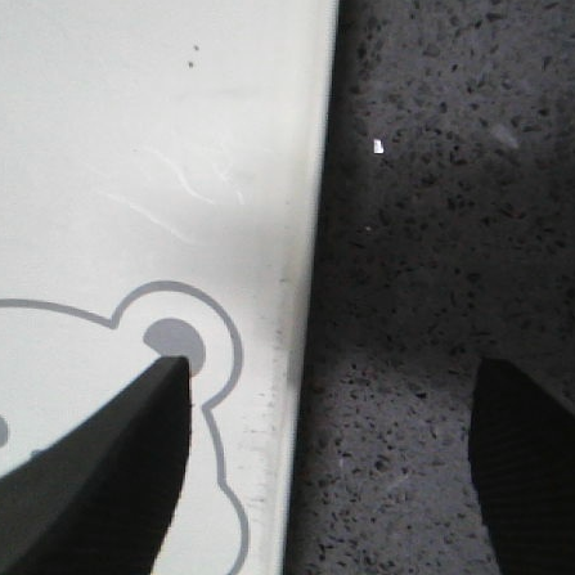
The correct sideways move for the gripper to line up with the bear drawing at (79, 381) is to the left.
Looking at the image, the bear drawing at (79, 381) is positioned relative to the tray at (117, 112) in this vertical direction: down.
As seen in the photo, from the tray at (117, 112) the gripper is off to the right.
